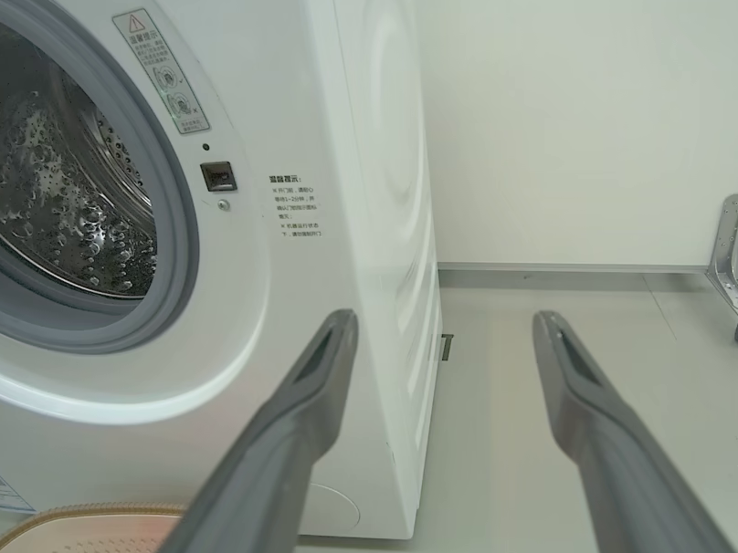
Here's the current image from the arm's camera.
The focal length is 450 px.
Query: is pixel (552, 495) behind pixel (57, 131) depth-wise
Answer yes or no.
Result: No.
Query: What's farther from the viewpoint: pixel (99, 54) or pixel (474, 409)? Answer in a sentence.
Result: Of the two, pixel (99, 54) and pixel (474, 409), the farther is pixel (474, 409).
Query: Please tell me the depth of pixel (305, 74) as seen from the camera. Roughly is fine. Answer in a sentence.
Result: The estimated depth of pixel (305, 74) from the camera is 27 cm.
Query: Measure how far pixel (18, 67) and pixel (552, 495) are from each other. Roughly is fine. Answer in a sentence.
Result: From pixel (18, 67) to pixel (552, 495) it is 88 cm.
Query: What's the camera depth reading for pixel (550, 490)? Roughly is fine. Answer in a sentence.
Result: As far as I can tell, pixel (550, 490) is 56 cm from the camera.
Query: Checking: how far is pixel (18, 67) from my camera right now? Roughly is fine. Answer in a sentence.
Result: The range from the camera to pixel (18, 67) is 61 cm.
